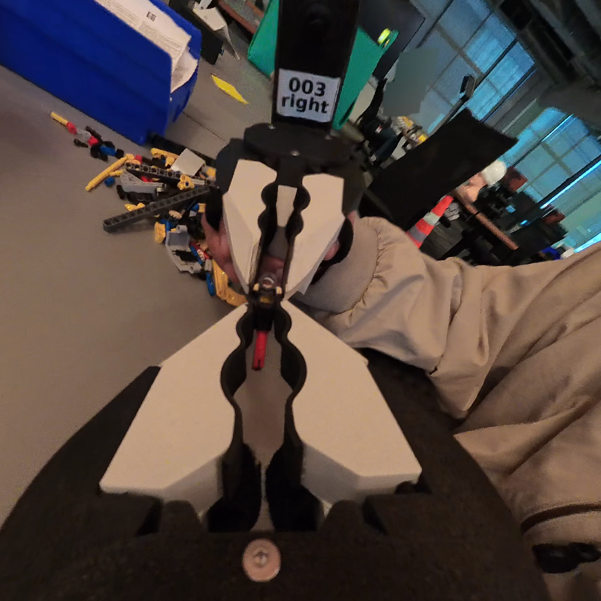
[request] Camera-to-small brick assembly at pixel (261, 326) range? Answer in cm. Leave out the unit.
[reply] 13.5
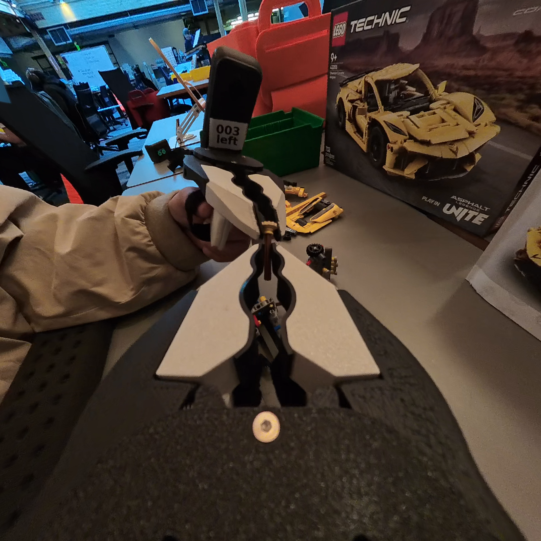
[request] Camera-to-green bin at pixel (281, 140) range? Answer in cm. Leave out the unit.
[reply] 50.3
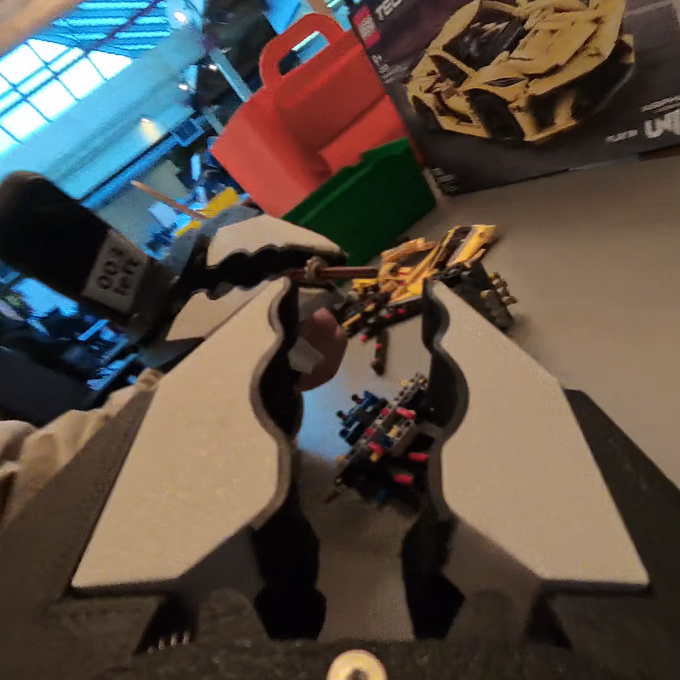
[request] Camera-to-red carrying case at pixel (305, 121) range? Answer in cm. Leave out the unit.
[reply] 83.6
